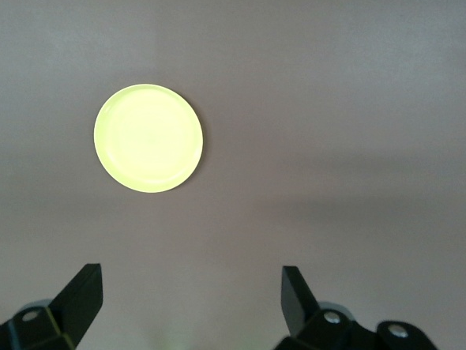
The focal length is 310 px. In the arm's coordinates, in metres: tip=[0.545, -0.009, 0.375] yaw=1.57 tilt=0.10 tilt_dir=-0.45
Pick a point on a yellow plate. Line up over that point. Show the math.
Yellow plate: at (147, 129)
Spot straight below the gripper: (216, 151)
Error right in the picture ≈ -0.118 m
Error up in the picture ≈ 0.041 m
Picture right, in the arm's axes = (cos(yaw), sin(yaw)) = (cos(1.57), sin(1.57)) = (0.001, 1.000)
Picture up, in the arm's axes = (-sin(yaw), cos(yaw)) = (-1.000, 0.001)
Move = error right · picture right + error up · picture up = -0.118 · (0.001, 1.000) + 0.041 · (-1.000, 0.001) = (-0.041, -0.118) m
Goal = tip + move = (0.545, -0.009) + (-0.041, -0.118) = (0.504, -0.127) m
Length of the move = √((-0.041)² + (-0.118)²) = 0.125 m
Already lined up (within 0.02 m)? 0.125 ≥ 0.02, so no
